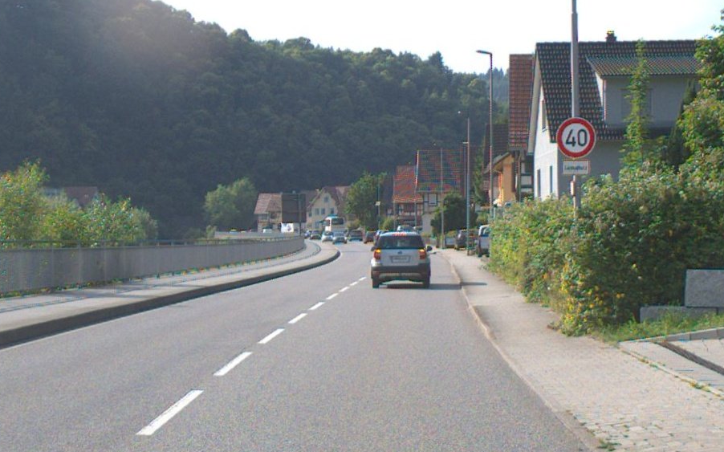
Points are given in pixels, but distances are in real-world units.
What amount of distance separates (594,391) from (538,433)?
248 cm

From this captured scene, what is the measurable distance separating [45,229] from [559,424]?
23870 mm

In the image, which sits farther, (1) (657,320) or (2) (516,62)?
(2) (516,62)

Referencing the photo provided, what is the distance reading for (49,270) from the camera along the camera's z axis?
103ft

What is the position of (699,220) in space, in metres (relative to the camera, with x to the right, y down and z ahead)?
(4.97, -0.07, 19.05)

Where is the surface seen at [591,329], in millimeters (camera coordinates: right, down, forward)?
(3382, 1452, 19080)

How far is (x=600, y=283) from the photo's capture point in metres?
19.1

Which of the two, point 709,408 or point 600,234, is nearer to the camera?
point 709,408

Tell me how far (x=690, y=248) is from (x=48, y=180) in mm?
18361

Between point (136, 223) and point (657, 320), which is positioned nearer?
point (657, 320)

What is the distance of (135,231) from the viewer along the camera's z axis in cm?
3806

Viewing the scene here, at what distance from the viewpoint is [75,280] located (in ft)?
111

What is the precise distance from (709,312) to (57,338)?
970 centimetres

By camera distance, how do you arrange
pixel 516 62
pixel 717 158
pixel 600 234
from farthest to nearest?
pixel 516 62
pixel 717 158
pixel 600 234

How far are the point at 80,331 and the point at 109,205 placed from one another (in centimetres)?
1723

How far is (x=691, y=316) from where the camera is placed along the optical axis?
1790 cm

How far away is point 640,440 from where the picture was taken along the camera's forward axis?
9655mm

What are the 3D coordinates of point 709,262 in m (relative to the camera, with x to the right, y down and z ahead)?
(5.07, 0.50, 18.85)

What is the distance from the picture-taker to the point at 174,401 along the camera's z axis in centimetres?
1220

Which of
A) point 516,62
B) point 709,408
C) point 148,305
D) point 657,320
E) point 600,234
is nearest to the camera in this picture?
point 709,408

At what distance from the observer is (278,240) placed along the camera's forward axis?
3133 inches

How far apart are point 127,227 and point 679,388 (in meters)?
27.3

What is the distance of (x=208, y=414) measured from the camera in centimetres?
1126
